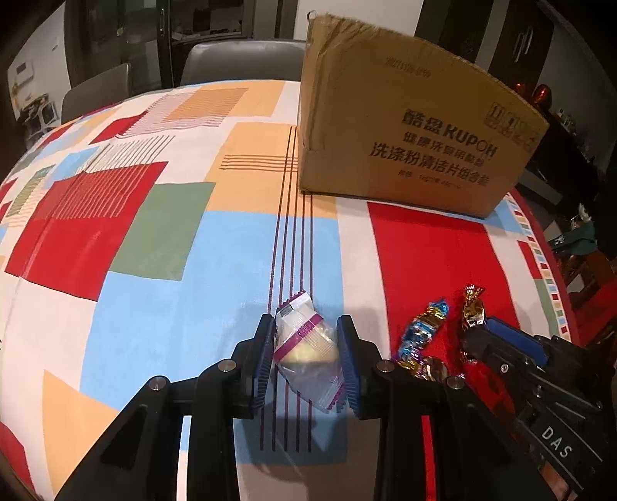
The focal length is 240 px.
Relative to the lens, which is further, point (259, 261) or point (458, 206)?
point (458, 206)

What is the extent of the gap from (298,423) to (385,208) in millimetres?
190

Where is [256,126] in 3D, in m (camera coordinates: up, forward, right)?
(0.181, 0.275, -0.066)

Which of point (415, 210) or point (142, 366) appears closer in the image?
point (142, 366)

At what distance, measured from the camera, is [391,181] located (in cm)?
19.0

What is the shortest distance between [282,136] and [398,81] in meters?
0.182

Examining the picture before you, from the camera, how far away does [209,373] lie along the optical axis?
72 mm

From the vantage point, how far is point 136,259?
0.498 feet

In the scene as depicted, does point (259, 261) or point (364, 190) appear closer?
point (259, 261)

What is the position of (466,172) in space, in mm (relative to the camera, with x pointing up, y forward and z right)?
(83, 172, 149)

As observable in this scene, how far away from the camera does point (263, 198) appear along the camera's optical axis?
0.199m

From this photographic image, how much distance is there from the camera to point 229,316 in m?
0.140

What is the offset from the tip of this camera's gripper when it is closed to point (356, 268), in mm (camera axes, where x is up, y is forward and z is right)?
(30, 41, 38)

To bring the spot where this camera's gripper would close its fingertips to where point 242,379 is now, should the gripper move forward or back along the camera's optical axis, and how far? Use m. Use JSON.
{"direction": "back", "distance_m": 0.058}

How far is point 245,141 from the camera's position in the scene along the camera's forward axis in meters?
0.251

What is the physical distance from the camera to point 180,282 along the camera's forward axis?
0.485 feet

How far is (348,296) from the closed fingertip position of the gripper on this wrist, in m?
0.041

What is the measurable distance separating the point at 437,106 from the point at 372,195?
4.06 inches

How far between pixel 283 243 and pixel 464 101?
0.591ft

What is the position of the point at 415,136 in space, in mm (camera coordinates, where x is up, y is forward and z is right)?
(96, 148, 83)

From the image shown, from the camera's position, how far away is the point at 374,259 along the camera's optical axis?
0.177 metres

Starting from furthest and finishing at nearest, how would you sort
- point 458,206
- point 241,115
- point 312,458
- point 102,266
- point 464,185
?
1. point 241,115
2. point 458,206
3. point 464,185
4. point 102,266
5. point 312,458

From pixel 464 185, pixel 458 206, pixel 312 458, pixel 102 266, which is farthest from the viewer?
pixel 458 206

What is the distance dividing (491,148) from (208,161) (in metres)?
0.280

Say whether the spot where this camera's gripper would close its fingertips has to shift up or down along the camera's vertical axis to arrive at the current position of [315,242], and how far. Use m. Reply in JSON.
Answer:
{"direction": "up", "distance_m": 0.050}

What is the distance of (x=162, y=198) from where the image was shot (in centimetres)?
18.9

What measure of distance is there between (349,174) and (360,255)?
0.225 ft
